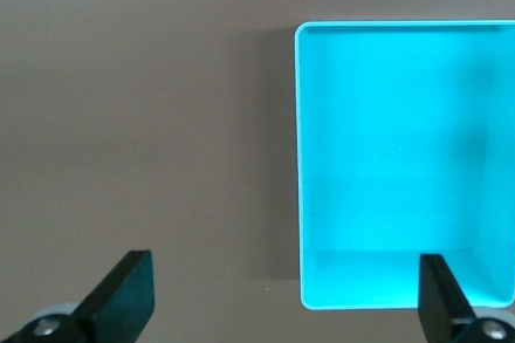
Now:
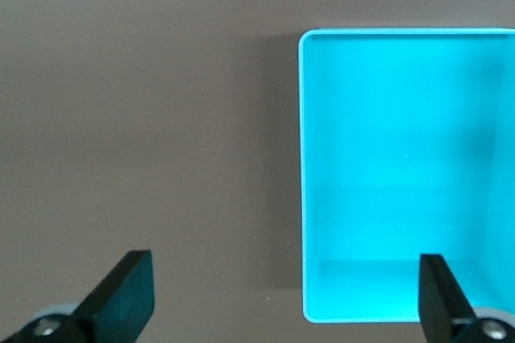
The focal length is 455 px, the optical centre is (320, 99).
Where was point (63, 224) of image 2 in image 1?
[65, 216]
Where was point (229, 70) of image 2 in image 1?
[228, 64]
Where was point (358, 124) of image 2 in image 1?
[354, 116]
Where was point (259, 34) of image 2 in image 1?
[256, 29]
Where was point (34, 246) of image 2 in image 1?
[36, 239]
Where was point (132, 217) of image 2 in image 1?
[133, 209]
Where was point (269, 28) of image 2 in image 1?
[266, 23]
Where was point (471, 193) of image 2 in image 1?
[464, 184]
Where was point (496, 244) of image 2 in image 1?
[490, 232]
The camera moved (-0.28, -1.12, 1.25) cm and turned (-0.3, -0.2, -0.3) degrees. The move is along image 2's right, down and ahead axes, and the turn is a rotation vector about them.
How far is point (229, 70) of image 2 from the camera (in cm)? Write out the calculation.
In image 1: (228, 64)
Lens distortion: small
Corrected for the turn = (228, 64) rotated by (0.3, 0.2, 0.3) degrees = (230, 61)
Shift in y = 61 − 70 = -9 px, too small to triangulate
Depth by eye ≈ 52.3 cm
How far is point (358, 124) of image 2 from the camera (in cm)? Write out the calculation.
In image 1: (354, 116)
Lens distortion: small
Corrected for the turn = (354, 116) rotated by (0.3, 0.2, 0.3) degrees = (356, 114)
Shift in y = 114 − 124 = -10 px
Pixels from centre = 114 − 99 = 15 px
Depth = (focal length × move down − pixels from centre × move ahead) / shift = (455 × (-1.12) − 15 × 1.25) / (-10) = (-509.6 − 18.75) / (-10) = -528.35 / (-10) = 52.8 cm
